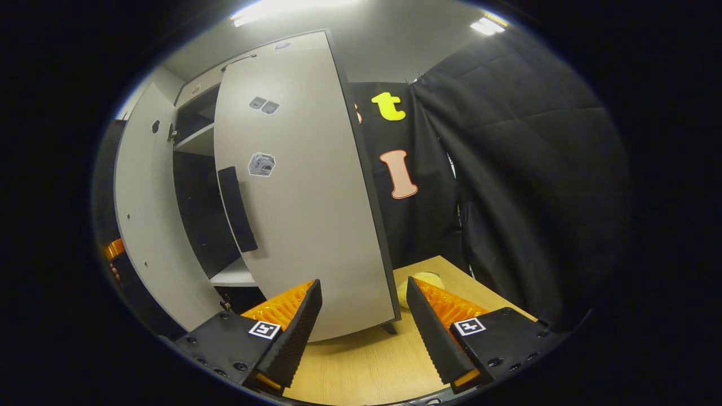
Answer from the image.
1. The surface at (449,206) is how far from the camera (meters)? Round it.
About 0.99 m.
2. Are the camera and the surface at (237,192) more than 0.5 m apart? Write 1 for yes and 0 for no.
0
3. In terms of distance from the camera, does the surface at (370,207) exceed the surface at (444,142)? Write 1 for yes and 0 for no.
0
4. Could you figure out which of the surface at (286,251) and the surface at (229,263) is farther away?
The surface at (229,263).
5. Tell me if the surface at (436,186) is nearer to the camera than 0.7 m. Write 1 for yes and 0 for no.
0
